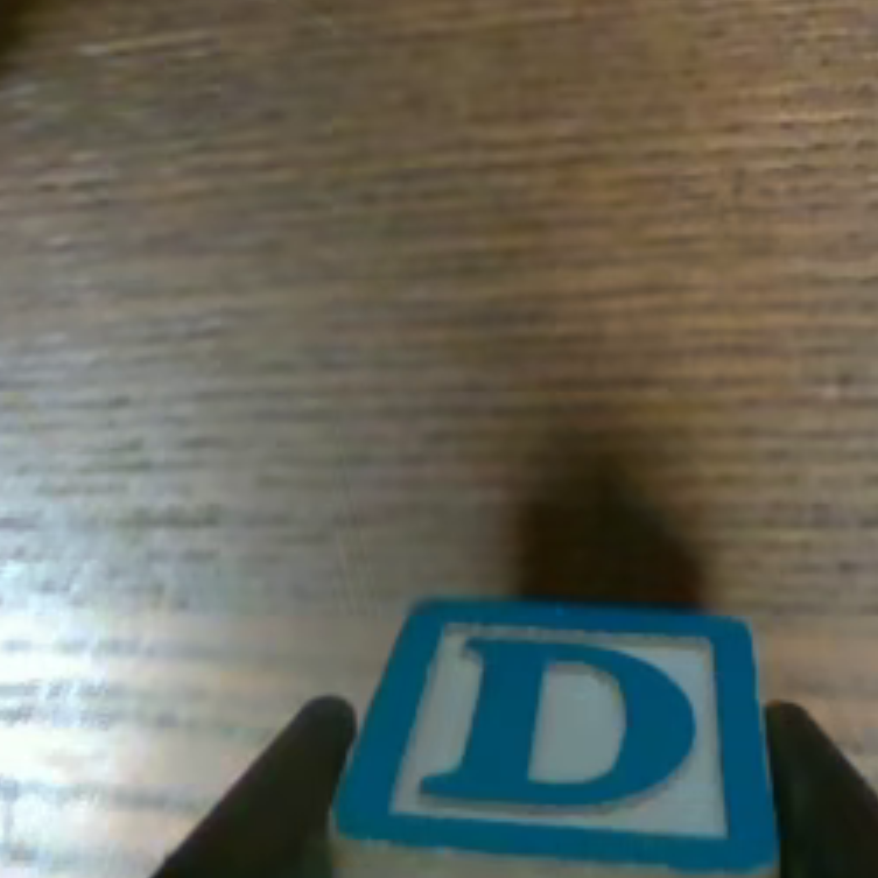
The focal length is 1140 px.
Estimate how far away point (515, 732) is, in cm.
7.9
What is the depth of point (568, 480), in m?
0.103
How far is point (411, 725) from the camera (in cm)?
7.9
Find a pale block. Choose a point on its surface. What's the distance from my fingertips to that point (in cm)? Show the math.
Where the fingertips would meet: pixel (543, 763), depth ≈ 9.5 cm
Pale block: pixel (550, 820), depth ≈ 7.1 cm
Forward = object depth − fingertip depth = 7.1 − 9.5 = -2.4 cm
Right of the fingertips ≈ 0.1 cm
Down from the fingertips ≈ -0.5 cm
Distance = √(forward² + right² + down²) = √((-2.4)² + 0.1² + (-0.5)²) = 2.5 cm
